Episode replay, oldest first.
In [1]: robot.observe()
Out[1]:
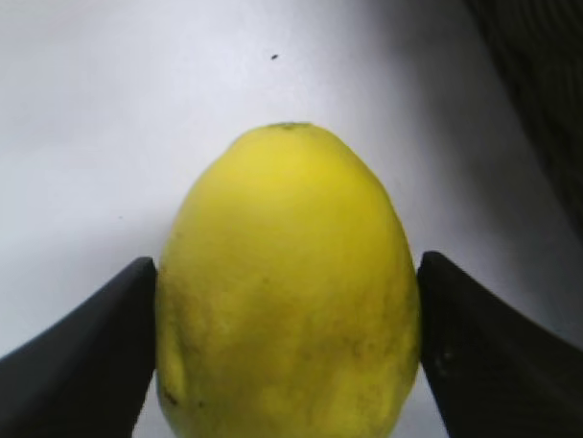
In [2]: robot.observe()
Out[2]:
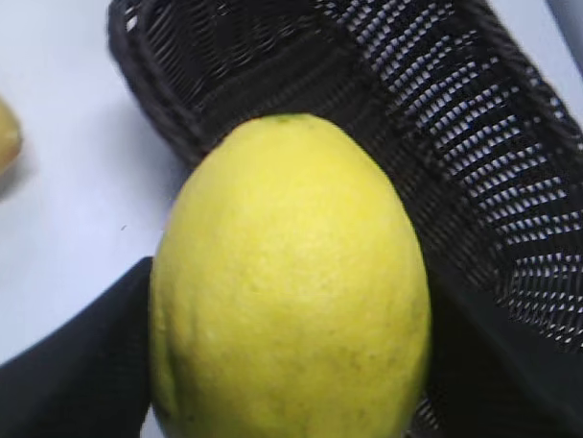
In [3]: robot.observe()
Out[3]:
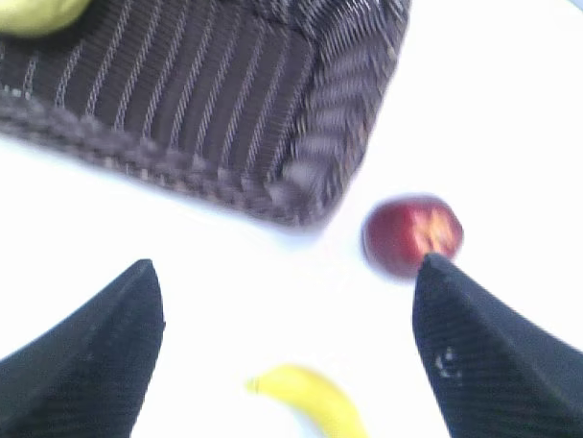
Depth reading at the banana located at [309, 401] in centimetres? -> 36.9 cm.
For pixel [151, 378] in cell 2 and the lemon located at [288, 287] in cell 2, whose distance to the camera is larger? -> Pixel [151, 378] in cell 2.
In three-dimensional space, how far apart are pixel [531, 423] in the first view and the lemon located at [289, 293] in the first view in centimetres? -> 4.1 cm.
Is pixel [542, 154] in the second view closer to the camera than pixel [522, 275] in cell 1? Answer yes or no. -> No.
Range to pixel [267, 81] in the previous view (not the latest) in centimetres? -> 31.4 cm.
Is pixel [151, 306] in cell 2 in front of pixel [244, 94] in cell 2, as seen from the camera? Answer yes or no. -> Yes.
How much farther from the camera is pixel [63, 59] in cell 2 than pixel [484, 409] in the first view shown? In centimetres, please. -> 20.7 cm.
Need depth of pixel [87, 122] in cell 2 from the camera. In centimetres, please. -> 28.8 cm.
